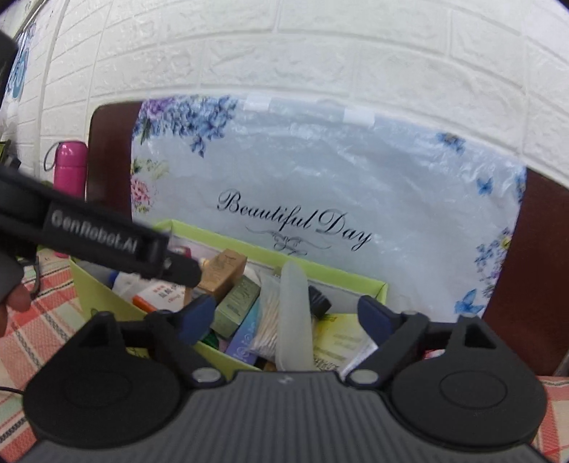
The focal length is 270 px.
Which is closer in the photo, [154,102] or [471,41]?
[471,41]

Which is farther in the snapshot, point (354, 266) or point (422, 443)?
point (354, 266)

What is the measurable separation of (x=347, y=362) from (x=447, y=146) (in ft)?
0.68

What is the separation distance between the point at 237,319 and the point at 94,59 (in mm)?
570

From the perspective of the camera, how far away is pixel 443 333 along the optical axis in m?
0.08

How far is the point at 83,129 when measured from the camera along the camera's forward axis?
40.5 centimetres

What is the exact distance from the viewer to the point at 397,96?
233 millimetres

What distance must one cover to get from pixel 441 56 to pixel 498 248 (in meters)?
0.21

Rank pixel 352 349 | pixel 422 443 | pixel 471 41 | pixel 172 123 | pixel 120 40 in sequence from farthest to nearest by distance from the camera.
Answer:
pixel 120 40, pixel 172 123, pixel 471 41, pixel 352 349, pixel 422 443

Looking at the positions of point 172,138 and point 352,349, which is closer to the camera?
point 352,349

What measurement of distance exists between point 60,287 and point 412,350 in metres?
0.41

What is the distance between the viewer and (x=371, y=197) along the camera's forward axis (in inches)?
9.71

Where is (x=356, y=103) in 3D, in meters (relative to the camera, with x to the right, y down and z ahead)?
(0.074, -0.132, 0.249)

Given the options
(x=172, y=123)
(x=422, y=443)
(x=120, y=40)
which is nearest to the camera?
(x=422, y=443)

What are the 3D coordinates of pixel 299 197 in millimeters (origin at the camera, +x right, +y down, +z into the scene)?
(15, -34, 271)

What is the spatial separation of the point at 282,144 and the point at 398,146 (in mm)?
114

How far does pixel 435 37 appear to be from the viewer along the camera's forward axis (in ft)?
0.64

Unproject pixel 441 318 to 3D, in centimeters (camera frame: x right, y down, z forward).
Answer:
(17.2, 9.5, 24.9)

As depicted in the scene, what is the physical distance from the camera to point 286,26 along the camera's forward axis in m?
0.25

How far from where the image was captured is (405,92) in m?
0.23

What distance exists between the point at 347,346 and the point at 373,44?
0.28 m

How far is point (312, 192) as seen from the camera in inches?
10.41

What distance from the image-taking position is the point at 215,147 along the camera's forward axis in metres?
0.29
